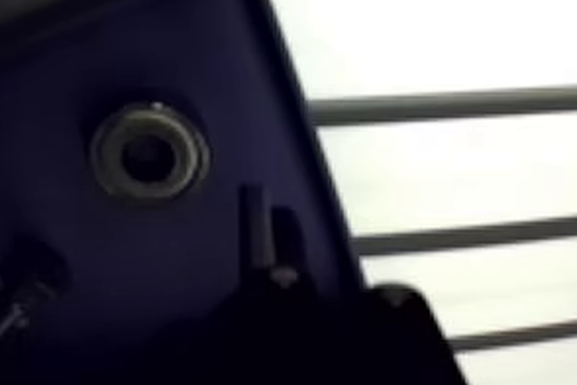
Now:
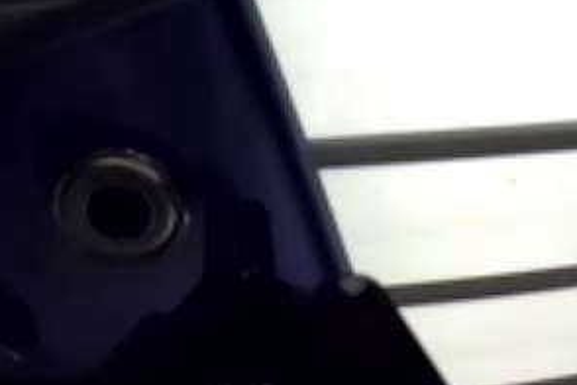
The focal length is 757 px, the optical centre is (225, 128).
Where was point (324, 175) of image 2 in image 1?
[323, 134]
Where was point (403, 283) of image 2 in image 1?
[394, 232]
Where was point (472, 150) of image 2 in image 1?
[449, 112]
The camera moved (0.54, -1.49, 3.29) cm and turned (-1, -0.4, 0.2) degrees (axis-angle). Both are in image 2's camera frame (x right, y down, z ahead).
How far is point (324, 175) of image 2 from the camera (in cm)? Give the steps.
Same point in image 1: (323, 134)
Lens distortion: small
Corrected for the turn = (323, 134) rotated by (1, 0.4, -0.2) degrees = (328, 120)
Shift in y = 120 − 175 = -55 px
Pixels from centre = 120 − 128 = -8 px
Depth = (focal length × move down − pixels from centre × move ahead) / shift = (757 × (-1.49) − (-8) × 3.29) / (-55) = (-1127.93 − (-26.32)) / (-55) = -1101.61 / (-55) = 20.0 cm
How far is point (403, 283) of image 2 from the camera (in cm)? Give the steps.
Same point in image 1: (394, 232)
Lens distortion: too large to triangulate
Estimated depth ≈ 21.1 cm
